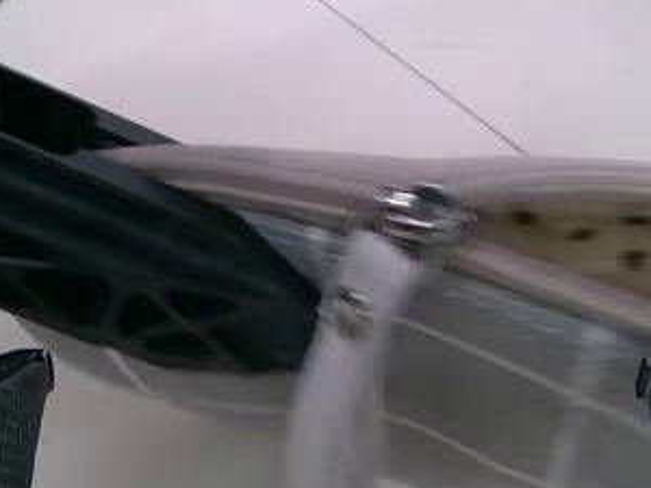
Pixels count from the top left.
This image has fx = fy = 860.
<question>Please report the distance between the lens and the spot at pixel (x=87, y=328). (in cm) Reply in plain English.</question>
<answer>I'd say 12.1 cm.</answer>
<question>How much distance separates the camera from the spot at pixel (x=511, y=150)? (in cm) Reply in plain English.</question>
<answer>Close to 32.2 cm.</answer>
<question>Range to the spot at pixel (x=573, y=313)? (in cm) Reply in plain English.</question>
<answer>I'd estimate 11.7 cm.</answer>
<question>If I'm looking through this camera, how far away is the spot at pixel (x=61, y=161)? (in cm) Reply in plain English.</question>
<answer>11.4 cm or so.</answer>
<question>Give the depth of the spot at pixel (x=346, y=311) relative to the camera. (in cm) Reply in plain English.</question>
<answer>11.2 cm.</answer>
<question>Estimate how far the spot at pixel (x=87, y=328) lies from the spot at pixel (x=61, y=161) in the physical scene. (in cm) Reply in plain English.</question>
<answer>approx 2.4 cm</answer>
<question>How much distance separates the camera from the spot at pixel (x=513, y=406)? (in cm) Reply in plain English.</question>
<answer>I'd say 12.9 cm.</answer>
